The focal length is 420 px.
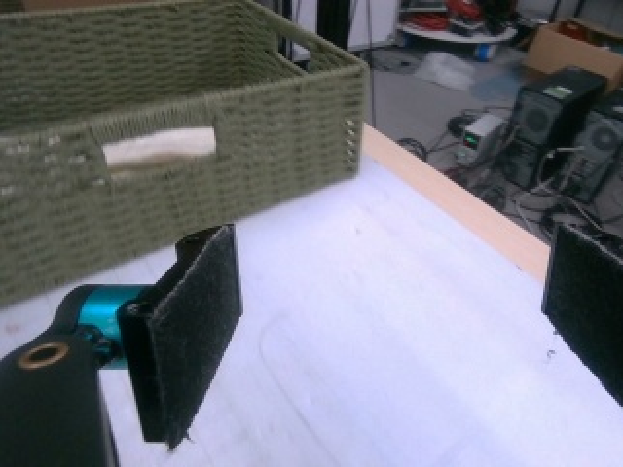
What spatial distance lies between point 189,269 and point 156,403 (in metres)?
0.02

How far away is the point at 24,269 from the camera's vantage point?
315 mm

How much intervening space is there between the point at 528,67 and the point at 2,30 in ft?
8.42

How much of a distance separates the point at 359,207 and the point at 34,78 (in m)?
0.37

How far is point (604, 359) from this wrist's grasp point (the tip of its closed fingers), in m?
0.05

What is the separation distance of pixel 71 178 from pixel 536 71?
2.65 meters

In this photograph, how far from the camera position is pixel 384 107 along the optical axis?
207.9 centimetres

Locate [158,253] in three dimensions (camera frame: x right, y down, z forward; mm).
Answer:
(-127, 17, 367)

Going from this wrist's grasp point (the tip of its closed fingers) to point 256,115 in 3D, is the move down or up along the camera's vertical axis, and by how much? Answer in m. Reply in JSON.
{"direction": "up", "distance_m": 0.102}

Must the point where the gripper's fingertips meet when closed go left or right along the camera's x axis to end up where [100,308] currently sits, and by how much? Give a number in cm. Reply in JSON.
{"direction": "left", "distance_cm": 5.5}

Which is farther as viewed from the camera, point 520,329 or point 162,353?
point 520,329

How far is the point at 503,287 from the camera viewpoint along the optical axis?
0.35 metres

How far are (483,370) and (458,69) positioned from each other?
2.48 meters

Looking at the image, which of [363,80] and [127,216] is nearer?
[127,216]

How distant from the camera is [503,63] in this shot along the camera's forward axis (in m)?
2.60

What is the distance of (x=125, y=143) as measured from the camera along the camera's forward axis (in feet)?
1.03

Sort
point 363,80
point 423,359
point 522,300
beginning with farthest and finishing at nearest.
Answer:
point 363,80, point 522,300, point 423,359

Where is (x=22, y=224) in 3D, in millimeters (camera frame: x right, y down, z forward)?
(-192, -6, 299)

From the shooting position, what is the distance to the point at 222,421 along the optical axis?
26.4cm

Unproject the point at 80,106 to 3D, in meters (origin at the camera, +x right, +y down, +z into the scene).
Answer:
(-0.267, -0.148, 0.514)

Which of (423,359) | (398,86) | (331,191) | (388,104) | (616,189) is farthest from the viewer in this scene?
(398,86)

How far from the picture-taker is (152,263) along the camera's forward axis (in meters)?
0.36

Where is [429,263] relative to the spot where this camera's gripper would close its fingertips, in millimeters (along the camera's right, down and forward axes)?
(86, 20, 255)

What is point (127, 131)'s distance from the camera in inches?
11.84

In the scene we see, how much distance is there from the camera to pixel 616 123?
1317mm

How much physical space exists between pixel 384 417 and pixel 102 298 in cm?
23.0

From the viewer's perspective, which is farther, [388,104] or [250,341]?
[388,104]
